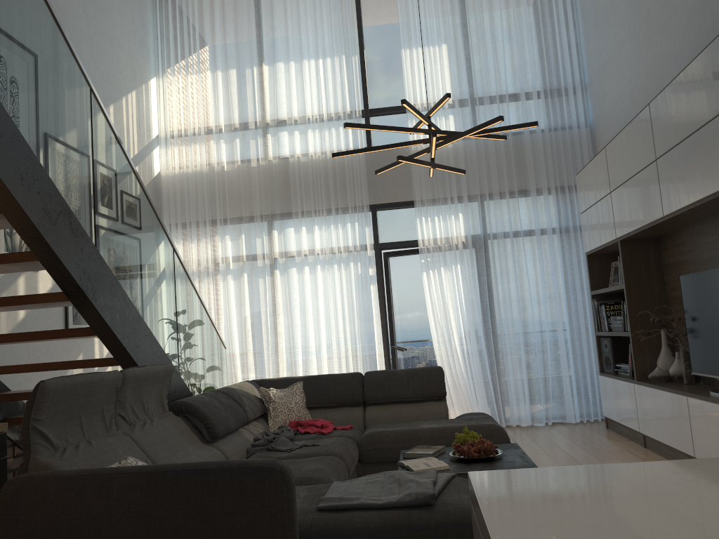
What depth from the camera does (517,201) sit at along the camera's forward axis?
6.57 meters

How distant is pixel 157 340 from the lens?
3882mm

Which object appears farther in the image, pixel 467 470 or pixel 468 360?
pixel 468 360

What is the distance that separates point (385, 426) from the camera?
173 inches

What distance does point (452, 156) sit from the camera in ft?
21.8

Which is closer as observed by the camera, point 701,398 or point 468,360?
point 701,398

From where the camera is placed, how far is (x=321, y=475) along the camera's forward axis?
2991mm

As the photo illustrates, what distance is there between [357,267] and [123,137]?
8.94 feet

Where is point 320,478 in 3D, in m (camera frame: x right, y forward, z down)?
(-0.18, 2.95, 0.99)

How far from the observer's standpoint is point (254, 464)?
2159 millimetres

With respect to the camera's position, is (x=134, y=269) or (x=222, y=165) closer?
(x=134, y=269)

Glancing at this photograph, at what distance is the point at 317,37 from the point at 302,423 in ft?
14.7

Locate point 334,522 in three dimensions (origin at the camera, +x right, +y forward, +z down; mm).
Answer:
(-90, 2238, 910)

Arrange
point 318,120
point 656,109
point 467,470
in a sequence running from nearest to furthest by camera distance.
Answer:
point 467,470
point 656,109
point 318,120

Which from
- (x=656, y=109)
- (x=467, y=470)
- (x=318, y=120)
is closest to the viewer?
(x=467, y=470)

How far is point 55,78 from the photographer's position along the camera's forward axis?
2.97 metres

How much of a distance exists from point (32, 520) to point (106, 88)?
4.79 meters

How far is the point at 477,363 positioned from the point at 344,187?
2366mm

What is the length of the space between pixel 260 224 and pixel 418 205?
1764mm

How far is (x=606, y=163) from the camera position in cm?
523

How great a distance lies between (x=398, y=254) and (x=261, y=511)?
200 inches

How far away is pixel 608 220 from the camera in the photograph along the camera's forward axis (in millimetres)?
5304

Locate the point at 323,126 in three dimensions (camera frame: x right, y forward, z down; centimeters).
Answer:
(-40, 695, -160)
